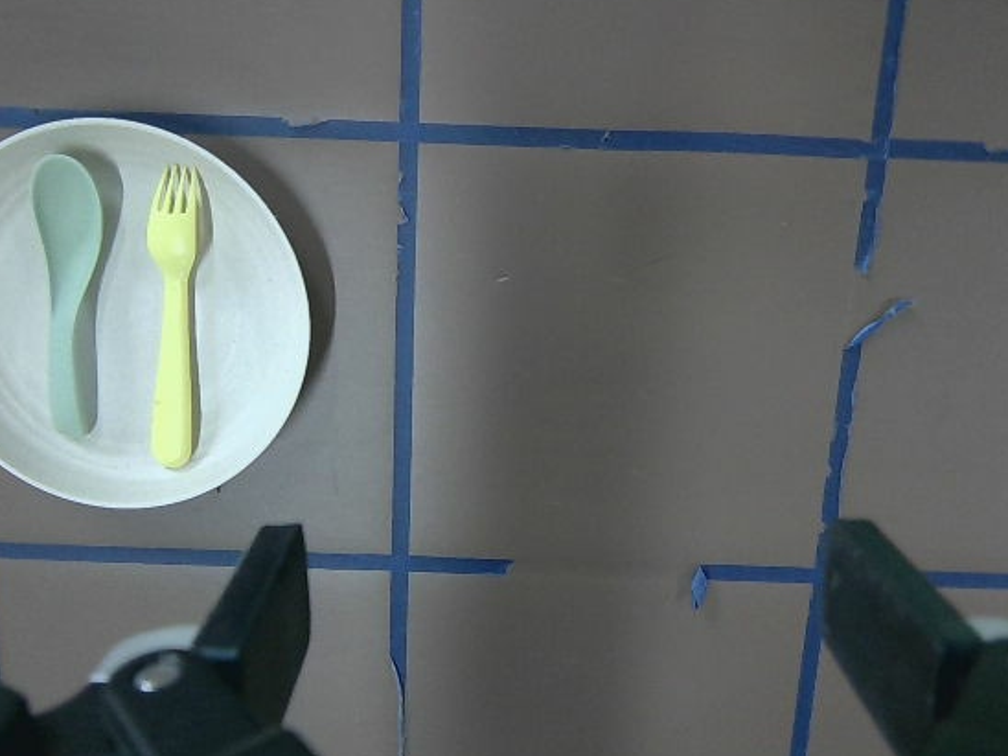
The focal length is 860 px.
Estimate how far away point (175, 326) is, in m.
0.440
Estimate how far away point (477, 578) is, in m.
0.488
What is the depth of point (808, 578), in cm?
49.0
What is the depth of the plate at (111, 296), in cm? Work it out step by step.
True span ≈ 19.9 cm
Edge pixels: (111, 120), (111, 506)
Apparent span = 506 - 120 = 386 px
Distance from the camera = focal length · true span / apparent span = 860 · 19.9 / 386 = 44.3 cm
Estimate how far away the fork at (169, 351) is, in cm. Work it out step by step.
True span ≈ 15.5 cm
Edge pixels: (165, 466), (176, 166)
Apparent span = √((176 - 165)² + (466 - 166)²) = 300 px
Distance from the camera = focal length · true span / apparent span = 860 · 15.5 / 300 = 44.4 cm
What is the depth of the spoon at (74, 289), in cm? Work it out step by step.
True span ≈ 14.6 cm
Edge pixels: (63, 156), (87, 432)
Apparent span = √((87 - 63)² + (432 - 156)²) = 277 px
Distance from the camera = focal length · true span / apparent span = 860 · 14.6 / 277 = 45.3 cm
